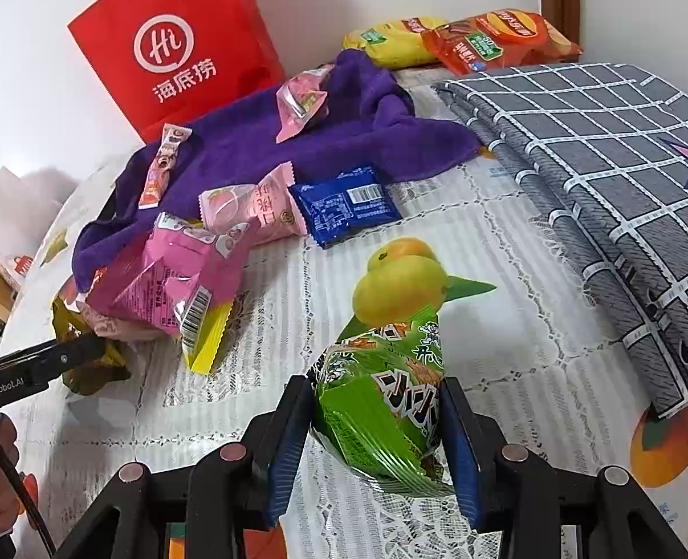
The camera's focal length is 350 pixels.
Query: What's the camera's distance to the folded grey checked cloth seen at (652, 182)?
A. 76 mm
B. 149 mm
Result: B
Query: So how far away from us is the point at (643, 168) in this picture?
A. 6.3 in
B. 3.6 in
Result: A
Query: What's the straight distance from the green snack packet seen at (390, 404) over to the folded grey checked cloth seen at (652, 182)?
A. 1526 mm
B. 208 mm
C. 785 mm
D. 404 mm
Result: B
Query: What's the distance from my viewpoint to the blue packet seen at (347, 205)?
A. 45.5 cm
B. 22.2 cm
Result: B
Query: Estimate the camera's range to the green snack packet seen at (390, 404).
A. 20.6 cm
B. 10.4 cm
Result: B
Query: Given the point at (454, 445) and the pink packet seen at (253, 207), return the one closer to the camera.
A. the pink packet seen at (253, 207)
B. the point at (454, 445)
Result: B
